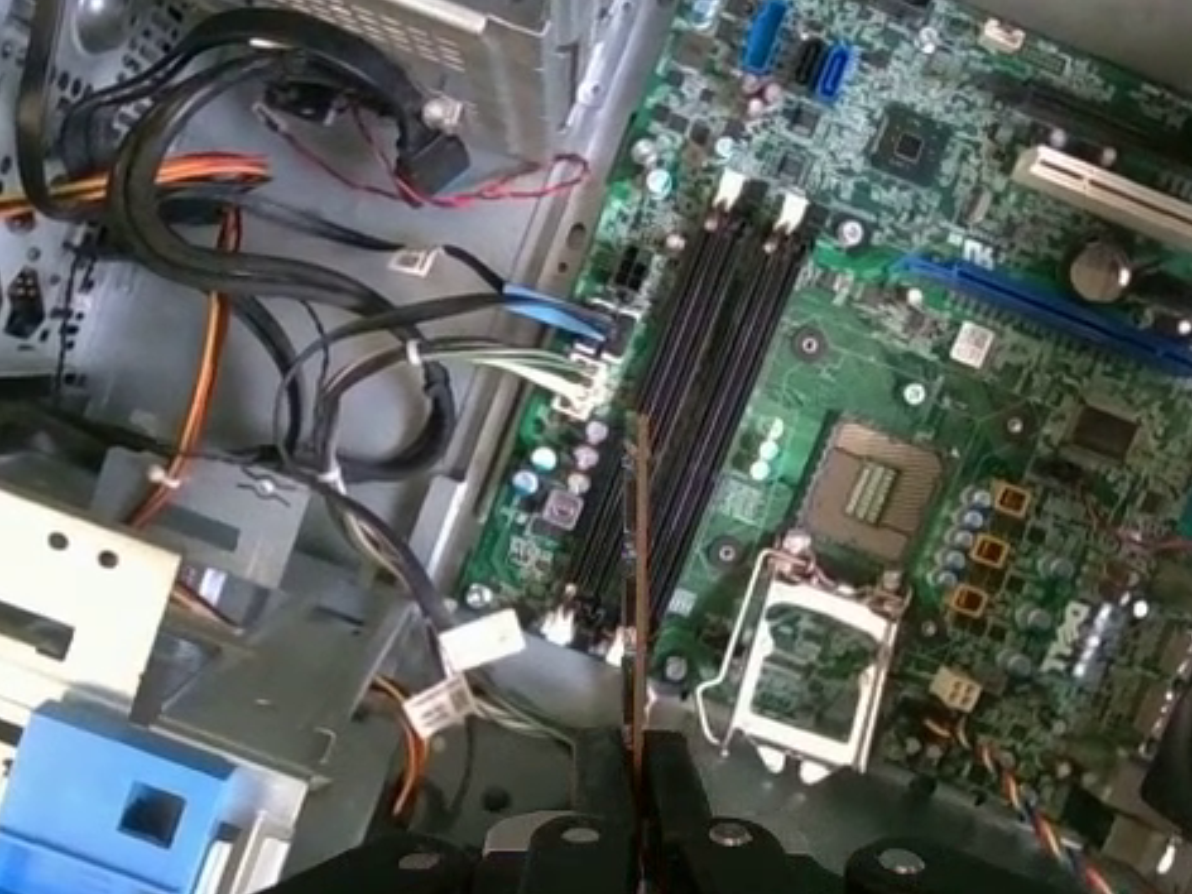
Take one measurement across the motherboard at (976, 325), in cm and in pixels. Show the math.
Real size ~ 25.1 cm
Opposite edges: (801, 766), (1085, 53)
Size in pixels = sqrt((1085 - 801)**2 + (766 - 53)**2) = 767 px
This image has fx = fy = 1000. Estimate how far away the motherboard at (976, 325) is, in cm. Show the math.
Depth = focal length * real size / size in pixels = 1000 * 25.1 / 767 = 32.7 cm
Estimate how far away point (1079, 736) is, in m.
0.347
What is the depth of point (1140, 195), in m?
0.314
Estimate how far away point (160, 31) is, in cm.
29.5
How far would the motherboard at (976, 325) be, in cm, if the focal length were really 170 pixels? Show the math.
Depth = focal length * real size / size in pixels = 170 * 25.1 / 767 = 5.6 cm
